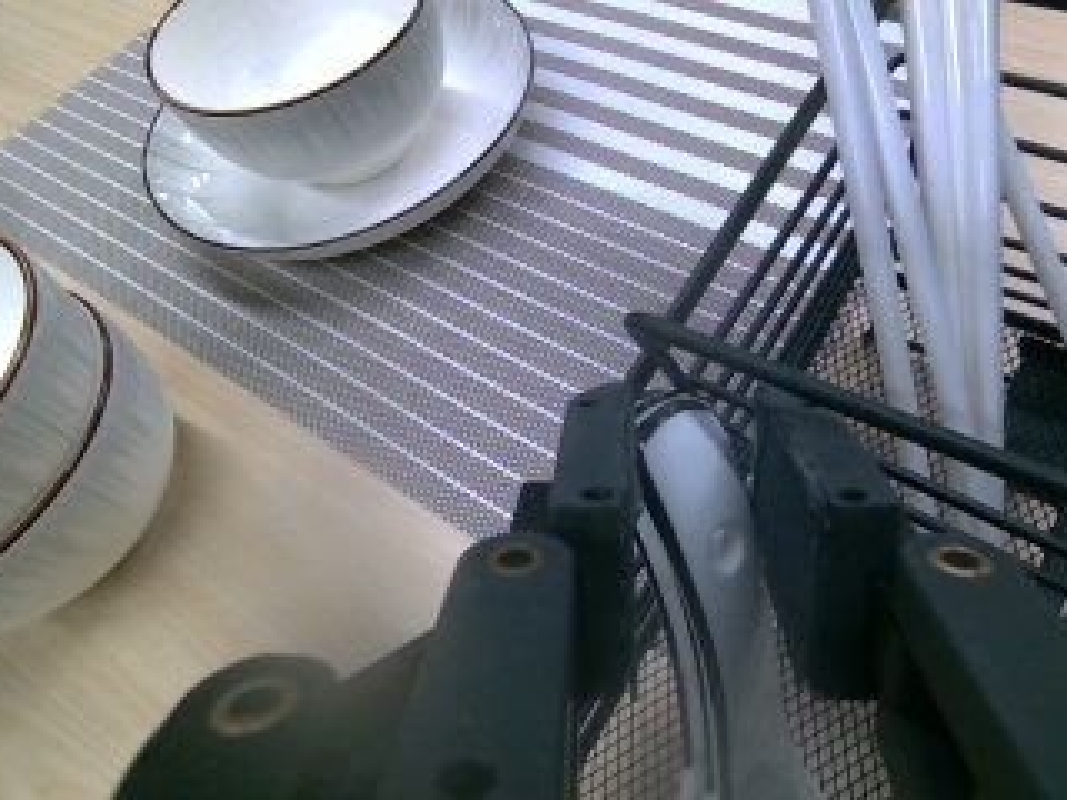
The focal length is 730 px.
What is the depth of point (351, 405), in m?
0.276
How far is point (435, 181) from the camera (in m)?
0.320
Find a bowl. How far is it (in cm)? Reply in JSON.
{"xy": [341, 85], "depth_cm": 25.6}
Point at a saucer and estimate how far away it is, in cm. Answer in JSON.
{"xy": [255, 215], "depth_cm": 32.5}
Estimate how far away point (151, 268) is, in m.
0.331
